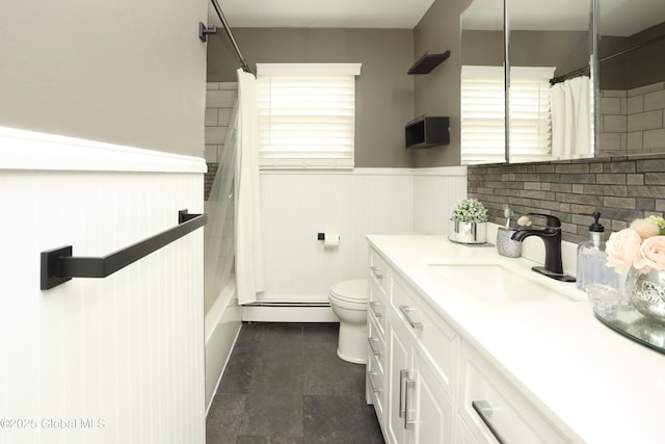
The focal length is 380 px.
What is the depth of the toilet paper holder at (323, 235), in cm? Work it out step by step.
Endpoints: (317, 236), (339, 236)
True span ~ 18.4 cm
Span in pixels = 339 - 317 = 22 px
Distance from the camera = focal length * true span / span in pixels = 380 * 18.4 / 22 = 317.8 cm
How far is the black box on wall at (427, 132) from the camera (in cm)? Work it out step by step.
Endpoints: (404, 132), (449, 132)
True span ~ 28.6 cm
Span in pixels = 449 - 404 = 45 px
Distance from the camera = focal length * true span / span in pixels = 380 * 28.6 / 45 = 241.5 cm
